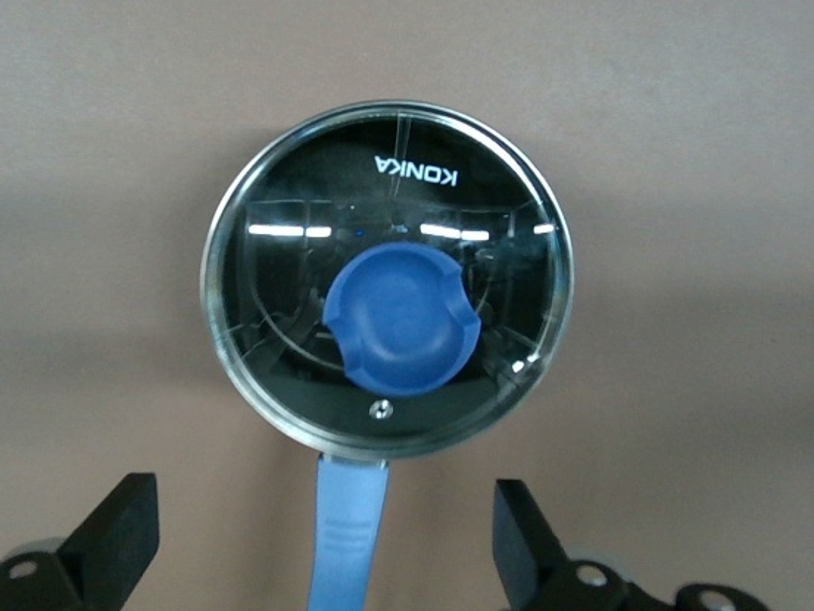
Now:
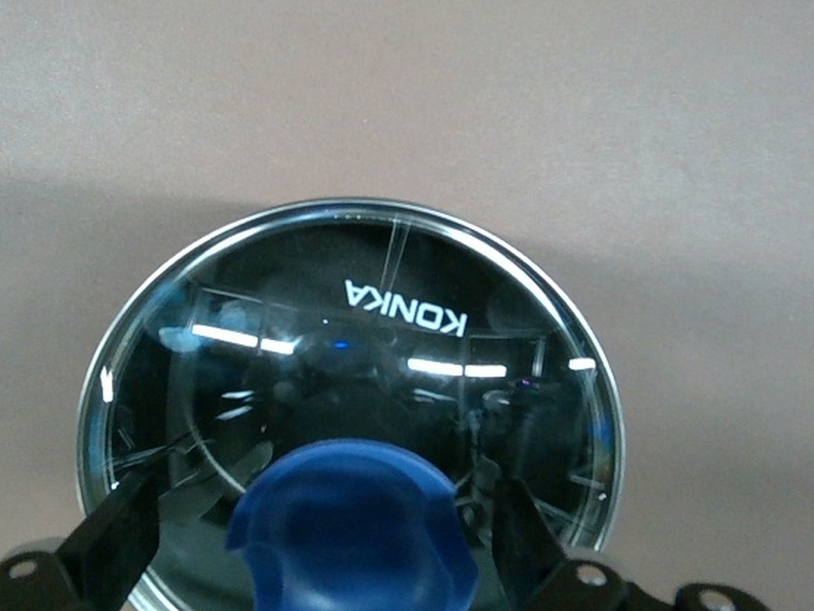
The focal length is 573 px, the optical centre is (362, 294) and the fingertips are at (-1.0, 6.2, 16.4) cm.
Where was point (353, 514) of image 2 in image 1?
[400, 293]
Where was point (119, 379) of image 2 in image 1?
[221, 271]
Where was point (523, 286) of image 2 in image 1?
[496, 154]
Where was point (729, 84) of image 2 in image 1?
out of view
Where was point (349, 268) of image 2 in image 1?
[370, 156]
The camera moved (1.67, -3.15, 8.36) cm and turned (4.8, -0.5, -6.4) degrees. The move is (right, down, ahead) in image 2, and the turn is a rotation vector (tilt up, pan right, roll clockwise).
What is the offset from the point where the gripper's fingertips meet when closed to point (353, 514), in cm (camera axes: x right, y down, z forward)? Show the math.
Same point in image 1: (400, 293)
Lens distortion: small
Without the rotation = (400, 293) rotated by (-4.8, 0.5, 6.4) degrees = (402, 346)
Parallax in y = 346 - 514 = -168 px
Pixels from centre = 346 - 294 = 52 px
Depth = (focal length × move down - pixels from centre × move ahead) / parallax = (573 × (-3.15) - 52 × 8.36) / (-168) = (-1804.95 - 434.72) / (-168) = -2239.67 / (-168) = 13.3 cm
Right of the camera = (x - centre x) × depth / focal length = (353 - 362) × 13.3 / 573 = -0.2 cm
Down from the camera = (y - centre y) × depth / focal length = (514 - 294) × 13.3 / 573 = 5.1 cm
From the fingertips = (right, down, depth) - fingertips = (-0.2, 5.1, 13.3) - (-1.0, 6.2, 16.4) = (0.8, -1.1, -3.1) cm
Would the fingertips close on that exact spot? maybe
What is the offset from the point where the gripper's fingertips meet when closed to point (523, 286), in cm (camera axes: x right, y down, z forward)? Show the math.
Same point in image 1: (496, 154)
Lens distortion: small
Without the rotation = (496, 154) rotated by (-4.8, 0.5, 6.4) degrees = (511, 219)
Parallax in y = 219 - 286 = -67 px
Pixels from centre = 219 - 294 = -75 px
Depth = (focal length × move down - pixels from centre × move ahead) / parallax = (573 × (-3.15) - (-75) × 8.36) / (-67) = (-1804.95 - (-627)) / (-67) = -1177.95 / (-67) = 17.6 cm
Right of the camera = (x - centre x) × depth / focal length = (523 - 362) × 17.6 / 573 = 4.9 cm
Down from the camera = (y - centre y) × depth / focal length = (286 - 294) × 17.6 / 573 = -0.2 cm
From the fingertips = (right, down, depth) - fingertips = (4.9, -0.2, 17.6) - (-1.0, 6.2, 16.4) = (5.9, -6.4, 1.2) cm
Would the fingertips close on that exact spot? no
